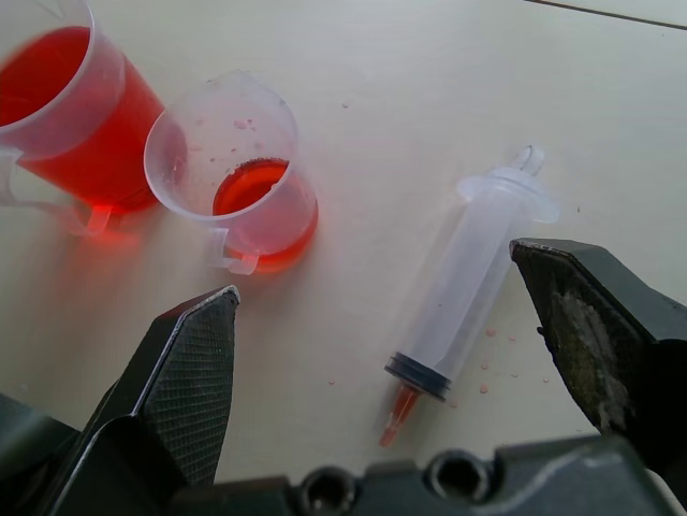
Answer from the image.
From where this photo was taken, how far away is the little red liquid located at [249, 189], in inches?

That's 9.8 in.

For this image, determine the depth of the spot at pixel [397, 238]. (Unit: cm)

Looks like 25.8 cm.

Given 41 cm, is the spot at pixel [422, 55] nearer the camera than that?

yes

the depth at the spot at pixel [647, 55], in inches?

It's 11.3 in away.

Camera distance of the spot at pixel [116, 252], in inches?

Maybe 10.6 in.

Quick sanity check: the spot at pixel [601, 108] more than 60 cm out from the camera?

no

